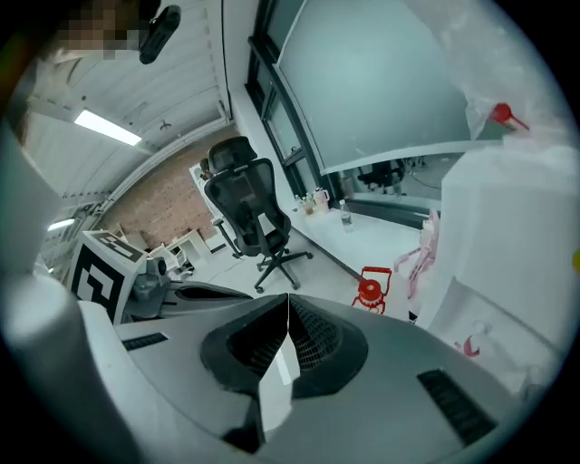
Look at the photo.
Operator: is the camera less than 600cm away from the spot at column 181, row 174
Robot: Yep.
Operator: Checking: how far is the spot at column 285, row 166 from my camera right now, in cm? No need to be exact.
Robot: I'd say 203cm.
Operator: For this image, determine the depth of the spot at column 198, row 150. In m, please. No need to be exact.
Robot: The depth is 2.43m.
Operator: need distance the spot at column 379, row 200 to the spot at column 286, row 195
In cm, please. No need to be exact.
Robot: My estimate is 150cm.
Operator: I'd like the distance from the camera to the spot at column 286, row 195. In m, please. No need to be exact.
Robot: Estimated at 2.21m.
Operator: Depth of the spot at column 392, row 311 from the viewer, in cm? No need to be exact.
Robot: 32cm from the camera.
